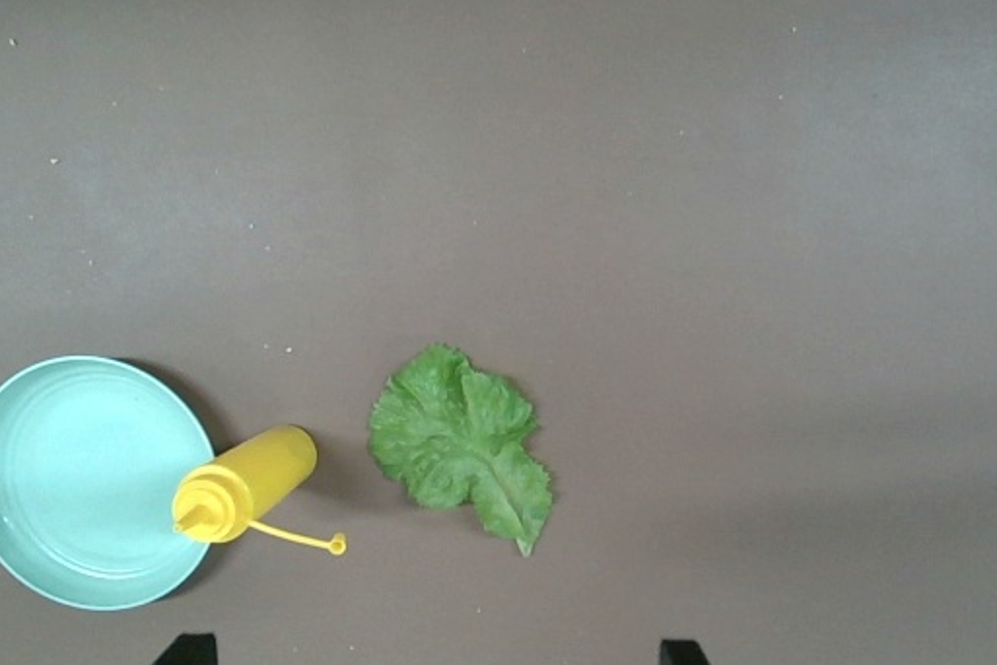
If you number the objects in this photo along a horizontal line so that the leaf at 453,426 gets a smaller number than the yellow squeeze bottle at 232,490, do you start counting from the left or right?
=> right
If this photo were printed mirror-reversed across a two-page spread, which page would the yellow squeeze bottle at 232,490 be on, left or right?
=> right
